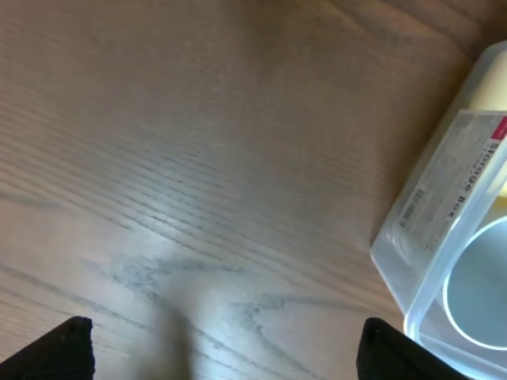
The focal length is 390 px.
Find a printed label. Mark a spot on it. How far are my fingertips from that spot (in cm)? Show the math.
Where the fingertips would meet: at (216, 338), depth ≈ 9.5 cm
Printed label: at (478, 128), depth ≈ 20.8 cm
Forward = object depth - fingertip depth = 20.8 - 9.5 = 11.3 cm
Right of the fingertips ≈ 14.1 cm
Down from the fingertips ≈ -7.3 cm
Total distance = sqrt(forward^2 + right^2 + down^2) = sqrt(11.3^2 + 14.1^2 + (-7.3)^2) = 19.5 cm
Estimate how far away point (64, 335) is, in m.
0.086
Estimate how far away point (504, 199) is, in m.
0.194
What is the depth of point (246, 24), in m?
0.246
